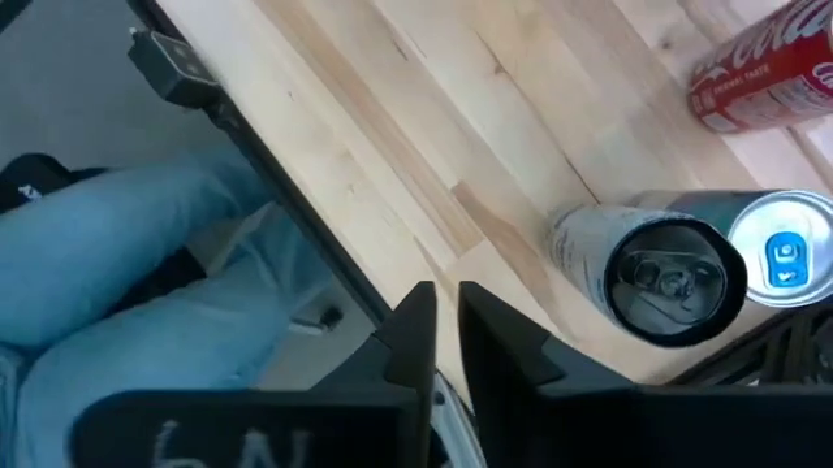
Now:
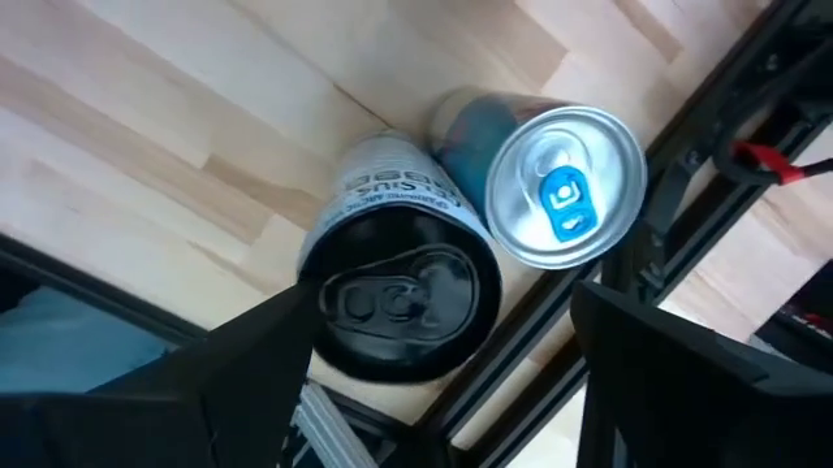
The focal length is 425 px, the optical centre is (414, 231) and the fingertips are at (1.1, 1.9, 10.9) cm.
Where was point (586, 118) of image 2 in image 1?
[806, 202]
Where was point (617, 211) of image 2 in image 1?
[828, 274]
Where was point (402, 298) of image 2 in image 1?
[675, 283]
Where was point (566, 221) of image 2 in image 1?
[782, 273]
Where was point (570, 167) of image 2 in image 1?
[793, 233]
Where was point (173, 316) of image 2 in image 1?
[378, 295]
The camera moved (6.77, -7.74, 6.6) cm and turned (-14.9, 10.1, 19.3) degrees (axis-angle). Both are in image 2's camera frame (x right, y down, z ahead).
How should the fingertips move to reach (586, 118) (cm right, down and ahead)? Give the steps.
In image 1: (806, 202)
Lens distortion: small
With the camera's turn undone = (806, 202) rotated by (14.9, -10.1, -19.3) degrees = (666, -14)
Parallax in y = -14 - 118 = -132 px
Pixels from centre = -14 - 231 = -245 px
Depth = (focal length × move down - pixels from centre × move ahead) / parallax = (425 × (-7.74) - (-245) × 6.6) / (-132) = (-3289.5 - (-1617)) / (-132) = -1672.5 / (-132) = 12.7 cm
Right of the camera = (x - centre x) × depth / focal length = (586 - 414) × 12.7 / 425 = 5.1 cm
Down from the camera = (y - centre y) × depth / focal length = (118 - 231) × 12.7 / 425 = -3.4 cm
Offset = (right, down, depth) - fingertips = (5.1, -3.4, 12.7) - (1.1, 1.9, 10.9) = (4.0, -5.3, 1.8) cm
Between the fingers? no
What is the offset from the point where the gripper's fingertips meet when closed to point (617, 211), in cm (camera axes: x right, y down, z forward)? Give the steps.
In image 1: (828, 274)
Lens distortion: small
With the camera's turn undone = (828, 274) rotated by (14.9, -10.1, -19.3) degrees = (692, 51)
Parallax in y = 51 - 211 = -160 px
Pixels from centre = 51 - 231 = -180 px
Depth = (focal length × move down - pixels from centre × move ahead) / parallax = (425 × (-7.74) - (-180) × 6.6) / (-160) = (-3289.5 - (-1188)) / (-160) = -2101.5 / (-160) = 13.1 cm
Right of the camera = (x - centre x) × depth / focal length = (617 - 414) × 13.1 / 425 = 6.3 cm
Down from the camera = (y - centre y) × depth / focal length = (211 - 231) × 13.1 / 425 = -0.6 cm
Offset = (right, down, depth) - fingertips = (6.3, -0.6, 13.1) - (1.1, 1.9, 10.9) = (5.2, -2.5, 2.2) cm
Between the fingers? no
